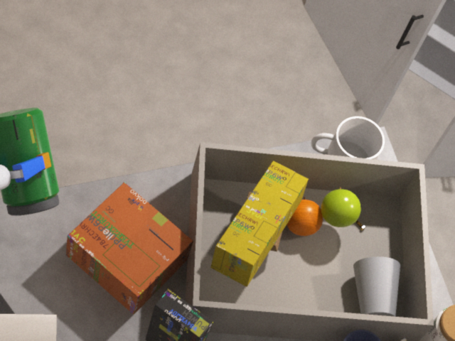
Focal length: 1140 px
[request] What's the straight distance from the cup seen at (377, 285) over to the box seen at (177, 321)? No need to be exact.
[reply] 38 cm.
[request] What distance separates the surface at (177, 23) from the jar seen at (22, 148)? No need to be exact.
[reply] 171 cm.
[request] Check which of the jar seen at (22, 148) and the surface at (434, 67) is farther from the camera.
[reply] The surface at (434, 67).
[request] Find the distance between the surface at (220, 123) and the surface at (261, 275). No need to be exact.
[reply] 124 cm.
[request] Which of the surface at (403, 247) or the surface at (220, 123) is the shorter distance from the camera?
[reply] The surface at (403, 247).
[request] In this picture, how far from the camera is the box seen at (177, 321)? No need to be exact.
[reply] 176 cm.
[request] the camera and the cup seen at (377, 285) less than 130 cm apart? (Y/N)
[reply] N.
